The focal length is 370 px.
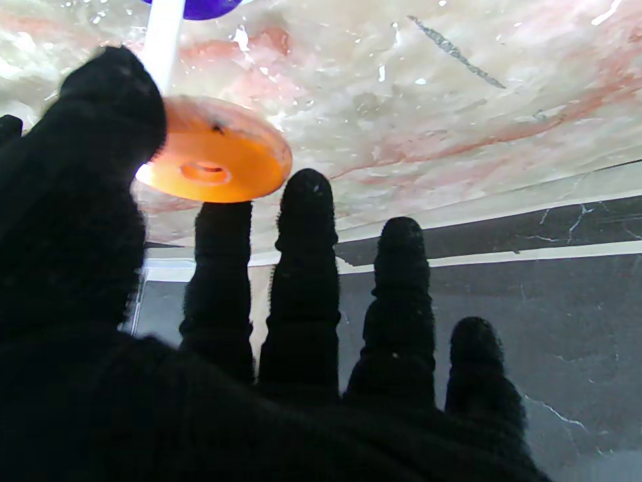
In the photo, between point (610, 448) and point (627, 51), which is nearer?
point (627, 51)

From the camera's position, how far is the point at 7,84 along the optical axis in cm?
24.2

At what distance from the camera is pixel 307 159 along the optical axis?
38.5cm

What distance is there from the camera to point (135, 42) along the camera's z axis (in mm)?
211

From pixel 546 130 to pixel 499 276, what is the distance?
0.178 meters

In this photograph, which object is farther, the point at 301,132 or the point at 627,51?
the point at 301,132

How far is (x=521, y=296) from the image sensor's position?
42.6 centimetres

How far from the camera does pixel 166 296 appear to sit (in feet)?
3.434

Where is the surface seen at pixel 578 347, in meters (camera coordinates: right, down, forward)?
(0.242, 0.100, 0.370)

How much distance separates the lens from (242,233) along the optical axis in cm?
13.6

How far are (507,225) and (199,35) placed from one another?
0.424 metres

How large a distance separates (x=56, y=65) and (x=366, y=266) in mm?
504

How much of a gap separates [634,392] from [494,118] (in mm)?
259

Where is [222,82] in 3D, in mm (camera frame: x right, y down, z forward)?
(-72, -115, 258)

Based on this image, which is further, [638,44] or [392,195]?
[392,195]

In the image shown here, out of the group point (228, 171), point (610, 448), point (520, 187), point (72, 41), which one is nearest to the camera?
point (228, 171)

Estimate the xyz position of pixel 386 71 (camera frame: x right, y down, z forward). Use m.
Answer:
(0.045, -0.117, 0.256)

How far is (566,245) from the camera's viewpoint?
1.384 ft

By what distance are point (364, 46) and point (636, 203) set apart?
348 mm

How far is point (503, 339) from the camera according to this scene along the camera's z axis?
0.421 metres

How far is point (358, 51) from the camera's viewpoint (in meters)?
0.235

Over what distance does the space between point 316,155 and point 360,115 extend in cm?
8.2

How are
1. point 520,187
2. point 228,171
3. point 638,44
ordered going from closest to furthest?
point 228,171 < point 638,44 < point 520,187
